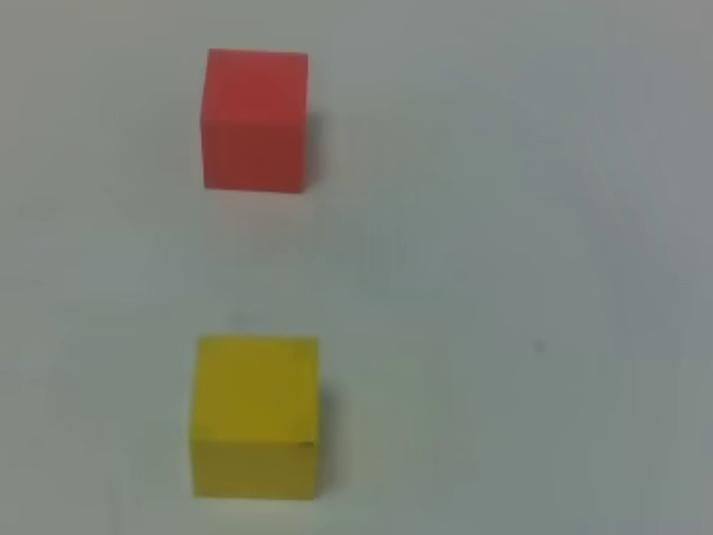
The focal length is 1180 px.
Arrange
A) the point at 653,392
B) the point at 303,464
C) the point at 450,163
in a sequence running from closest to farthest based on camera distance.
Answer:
the point at 303,464 < the point at 653,392 < the point at 450,163

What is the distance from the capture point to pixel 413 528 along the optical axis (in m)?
0.389

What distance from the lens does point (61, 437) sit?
40.3cm

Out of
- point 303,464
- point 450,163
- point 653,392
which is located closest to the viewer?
point 303,464

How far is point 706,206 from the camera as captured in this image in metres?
0.497

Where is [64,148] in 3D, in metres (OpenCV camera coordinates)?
(-0.122, -0.050, 0.494)

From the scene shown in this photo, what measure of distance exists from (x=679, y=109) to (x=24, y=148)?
0.285m

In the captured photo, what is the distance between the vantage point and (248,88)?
0.465 metres

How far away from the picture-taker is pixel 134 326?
436 mm

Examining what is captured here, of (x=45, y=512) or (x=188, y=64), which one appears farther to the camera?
(x=188, y=64)

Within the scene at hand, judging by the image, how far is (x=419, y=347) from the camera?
439mm

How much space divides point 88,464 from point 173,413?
3.4cm

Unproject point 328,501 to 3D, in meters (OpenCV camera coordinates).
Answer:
(-0.009, 0.079, 0.393)

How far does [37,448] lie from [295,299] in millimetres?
111

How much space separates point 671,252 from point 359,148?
0.445ft

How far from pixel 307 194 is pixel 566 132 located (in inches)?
4.75

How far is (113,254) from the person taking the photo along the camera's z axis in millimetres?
458

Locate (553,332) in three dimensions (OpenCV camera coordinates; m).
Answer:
(0.074, 0.025, 0.447)

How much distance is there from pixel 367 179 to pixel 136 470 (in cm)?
16.5

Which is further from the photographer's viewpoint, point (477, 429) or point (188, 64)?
point (188, 64)

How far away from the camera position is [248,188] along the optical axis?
48.4 cm

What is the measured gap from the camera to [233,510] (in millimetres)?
388

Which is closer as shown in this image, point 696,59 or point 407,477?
point 407,477
